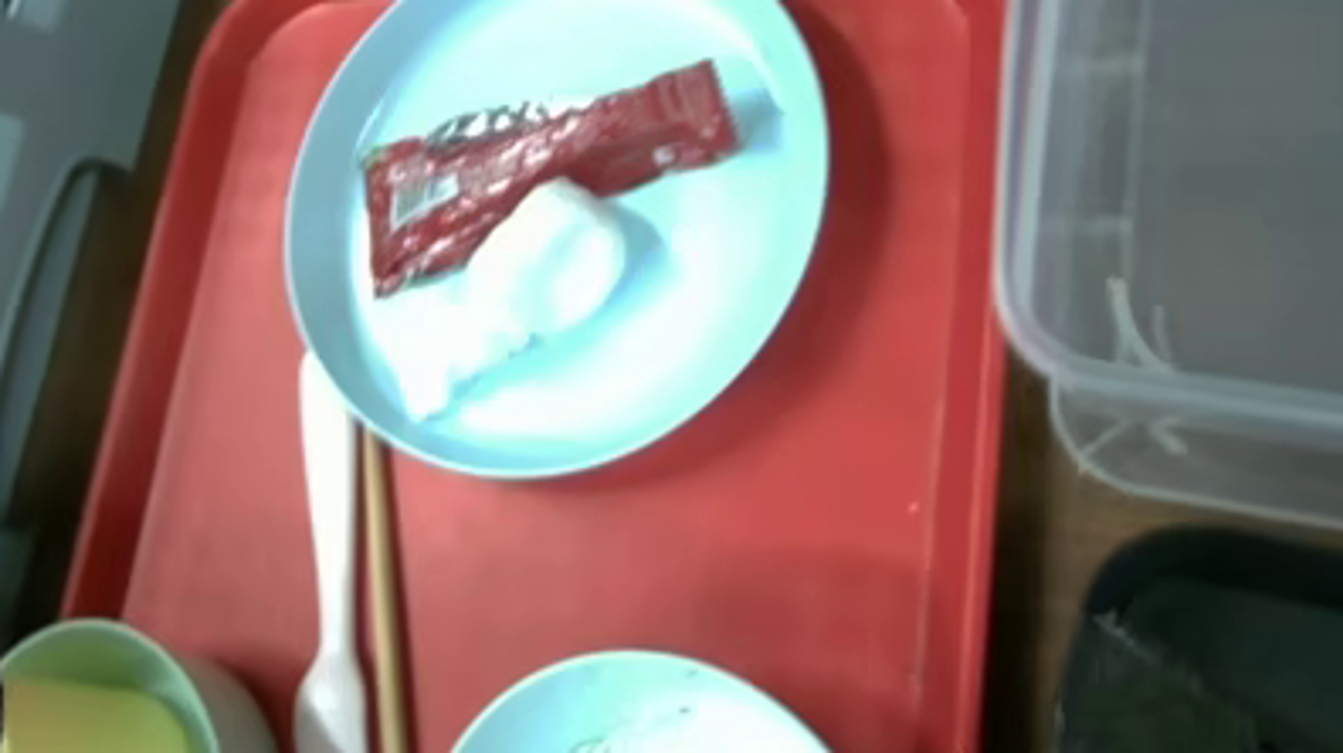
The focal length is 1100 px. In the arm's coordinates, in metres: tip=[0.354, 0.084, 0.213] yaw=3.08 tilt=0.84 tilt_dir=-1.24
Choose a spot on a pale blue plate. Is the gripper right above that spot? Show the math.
Pale blue plate: pixel (578, 8)
Going straight down, the gripper lands at: (865, 651)
Error right in the picture ≈ -0.072 m
Error up in the picture ≈ 0.201 m
Picture right, in the arm's axes = (cos(yaw), sin(yaw)) = (cos(3.08), sin(3.08)) = (-0.998, 0.062)
Picture up, in the arm's axes = (-sin(yaw), cos(yaw)) = (-0.062, -0.998)
Move = error right × picture right + error up × picture up = -0.072 × (-0.998, 0.062) + 0.201 × (-0.062, -0.998) = (0.059, -0.205) m
New position = tip + move = (0.354, 0.084) + (0.059, -0.205) = (0.413, -0.121) m
Length of the move = √(0.059² + (-0.205)²) = 0.213 m
Lined up (within 0.02 m)? 0.213 ≥ 0.02, so no
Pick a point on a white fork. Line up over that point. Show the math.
White fork: pixel (327, 703)
Going straight down, the gripper lands at: (865, 651)
Error right in the picture ≈ -0.160 m
Error up in the picture ≈ -0.016 m
Picture right, in the arm's axes = (cos(yaw), sin(yaw)) = (cos(3.08), sin(3.08)) = (-0.998, 0.062)
Picture up, in the arm's axes = (-sin(yaw), cos(yaw)) = (-0.062, -0.998)
Move = error right × picture right + error up × picture up = -0.160 × (-0.998, 0.062) + (-0.016) × (-0.062, -0.998) = (0.161, 0.006) m
New position = tip + move = (0.354, 0.084) + (0.161, 0.006) = (0.515, 0.090) m
Length of the move = √(0.161² + 0.006²) = 0.161 m
Lined up already (within 0.02 m)? 0.161 ≥ 0.02, so no
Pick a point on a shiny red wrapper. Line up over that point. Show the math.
Shiny red wrapper: pixel (449, 181)
Going straight down, the gripper lands at: (865, 651)
Error right in the picture ≈ -0.118 m
Error up in the picture ≈ 0.147 m
Picture right, in the arm's axes = (cos(yaw), sin(yaw)) = (cos(3.08), sin(3.08)) = (-0.998, 0.062)
Picture up, in the arm's axes = (-sin(yaw), cos(yaw)) = (-0.062, -0.998)
Move = error right × picture right + error up × picture up = -0.118 × (-0.998, 0.062) + 0.147 × (-0.062, -0.998) = (0.109, -0.154) m
New position = tip + move = (0.354, 0.084) + (0.109, -0.154) = (0.463, -0.070) m
Length of the move = √(0.109² + (-0.154)²) = 0.189 m
Lined up already (within 0.02 m)? 0.189 ≥ 0.02, so no
